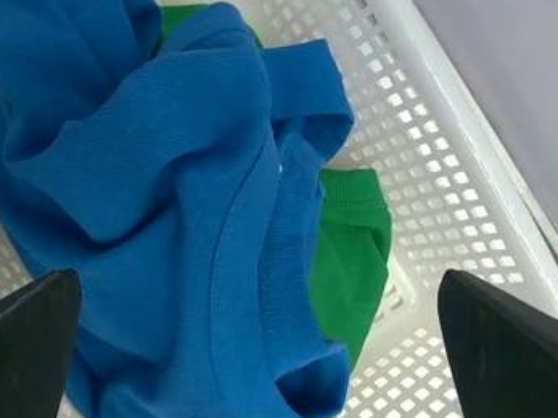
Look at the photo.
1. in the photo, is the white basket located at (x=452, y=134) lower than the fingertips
no
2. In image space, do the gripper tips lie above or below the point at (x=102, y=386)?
above
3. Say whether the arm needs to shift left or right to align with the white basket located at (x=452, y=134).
right
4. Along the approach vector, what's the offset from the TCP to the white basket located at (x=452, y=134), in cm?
15.3 cm
